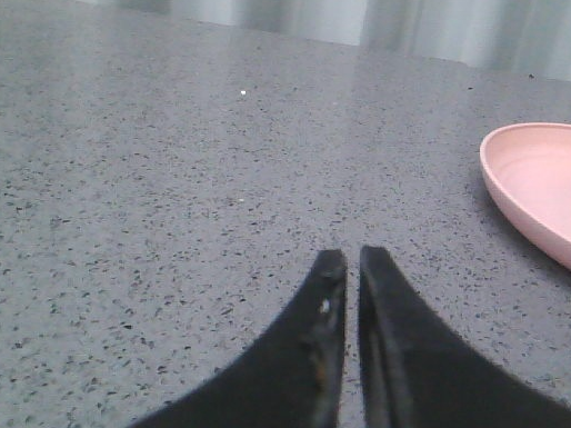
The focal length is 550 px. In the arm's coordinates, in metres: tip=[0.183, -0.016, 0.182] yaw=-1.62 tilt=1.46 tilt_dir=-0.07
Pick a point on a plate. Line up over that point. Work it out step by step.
Plate: pixel (547, 182)
Going straight down, the gripper lands: below the image
Error right in the image ≈ 0.150 m
Error up in the image ≈ 0.226 m
Image right, in the arm's axes = (cos(yaw), sin(yaw)) = (cos(-1.62), sin(-1.62)) = (-0.049, -0.999)
Image up, in the arm's axes = (-sin(yaw), cos(yaw)) = (0.999, -0.049)
Move = error right · image right + error up · image up = 0.150 · (-0.049, -0.999) + 0.226 · (0.999, -0.049) = (0.218, -0.161) m
Goal = tip + move = (0.183, -0.016) + (0.218, -0.161) = (0.401, -0.177) m
Distance to move = √(0.218² + (-0.161)²) = 0.271 m
Lined up to begin with (within 0.02 m)? 0.271 ≥ 0.02, so no
